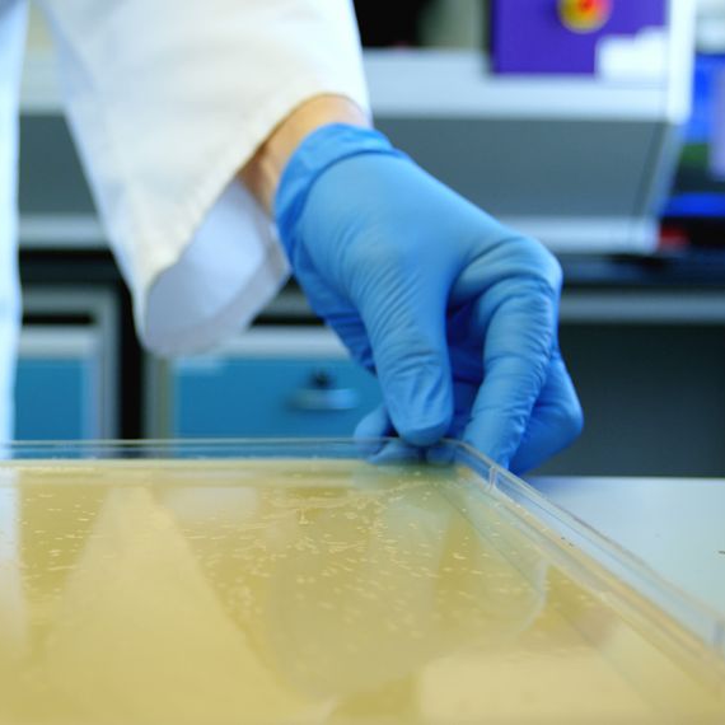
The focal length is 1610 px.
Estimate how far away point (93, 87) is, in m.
0.927
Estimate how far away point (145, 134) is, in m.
0.904
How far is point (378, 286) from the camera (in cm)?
78.4
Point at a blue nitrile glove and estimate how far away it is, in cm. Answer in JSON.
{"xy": [430, 298], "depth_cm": 77.1}
